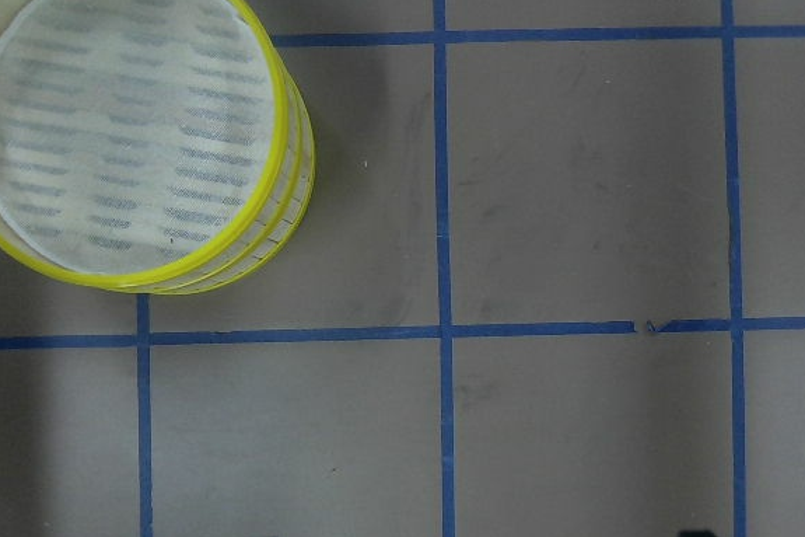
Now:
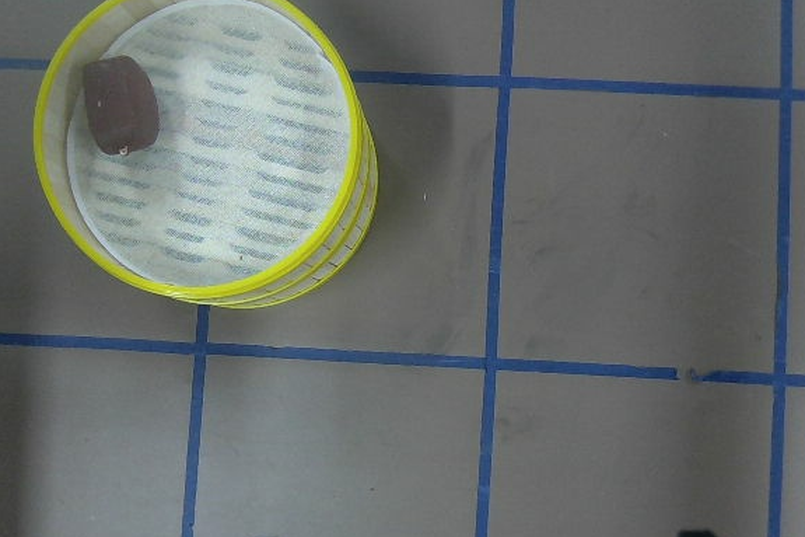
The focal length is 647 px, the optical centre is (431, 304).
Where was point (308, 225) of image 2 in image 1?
[240, 200]
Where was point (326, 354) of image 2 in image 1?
[276, 334]
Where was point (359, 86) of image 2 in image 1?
[286, 50]
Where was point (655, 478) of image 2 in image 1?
[620, 434]
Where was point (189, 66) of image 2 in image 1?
[99, 39]
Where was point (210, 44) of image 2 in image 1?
[119, 14]
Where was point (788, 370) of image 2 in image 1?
[745, 314]
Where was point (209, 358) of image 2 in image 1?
[153, 349]
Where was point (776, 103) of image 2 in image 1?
[718, 41]
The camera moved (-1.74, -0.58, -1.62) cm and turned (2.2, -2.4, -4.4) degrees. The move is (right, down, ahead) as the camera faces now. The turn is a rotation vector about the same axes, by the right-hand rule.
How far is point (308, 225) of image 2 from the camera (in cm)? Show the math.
In image 1: (240, 200)
Lens distortion: small
With the camera's turn undone = (240, 200) rotated by (-2.2, 2.4, 4.4) degrees = (278, 213)
Shift in x = 278 - 308 = -30 px
Pixels from centre = 278 - 431 = -153 px
Depth = (focal length × move right - pixels from centre × move ahead) / shift = (647 × (-1.74) - (-153) × (-1.62)) / (-30) = (-1125.78 - 247.86) / (-30) = -1373.64 / (-30) = 45.8 cm
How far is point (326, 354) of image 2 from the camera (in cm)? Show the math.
In image 1: (276, 334)
Lens distortion: small
With the camera's turn undone = (276, 334) rotated by (-2.2, 2.4, 4.4) degrees = (301, 348)
Shift in x = 301 - 326 = -25 px
Pixels from centre = 301 - 431 = -130 px
Depth = (focal length × move right - pixels from centre × move ahead) / shift = (647 × (-1.74) - (-130) × (-1.62)) / (-25) = (-1125.78 - 210.6) / (-25) = -1336.38 / (-25) = 53.5 cm
